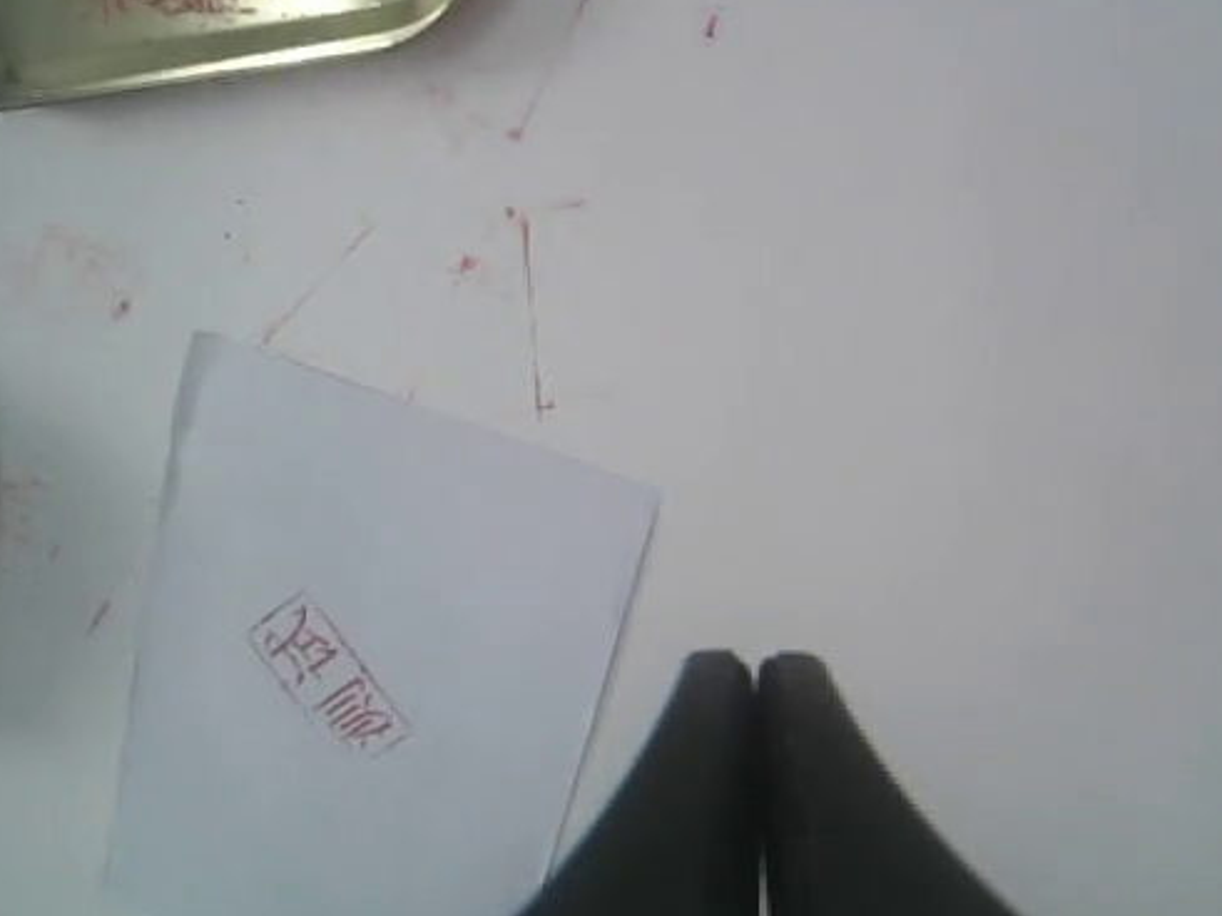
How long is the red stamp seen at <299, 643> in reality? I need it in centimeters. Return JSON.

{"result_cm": 3.9}

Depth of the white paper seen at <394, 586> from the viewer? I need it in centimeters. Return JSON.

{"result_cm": 26.3}

